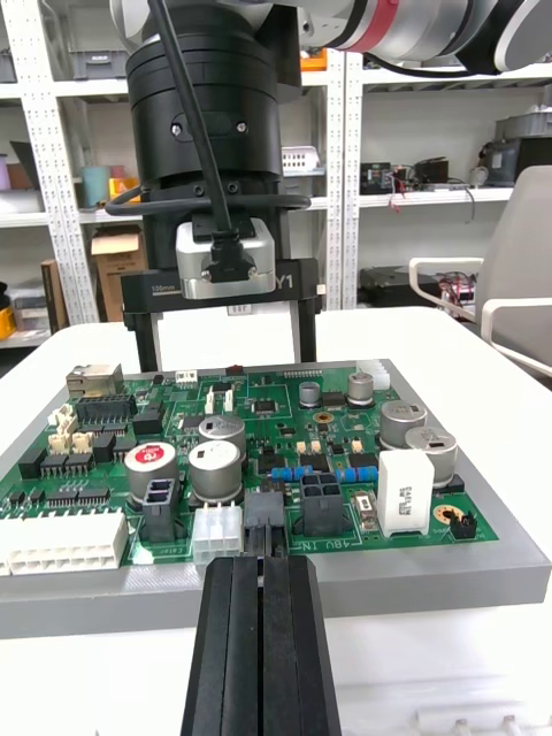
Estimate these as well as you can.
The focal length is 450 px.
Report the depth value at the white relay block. 135 mm
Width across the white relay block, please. 16 mm
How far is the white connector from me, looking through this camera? 134 mm
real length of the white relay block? 26 mm
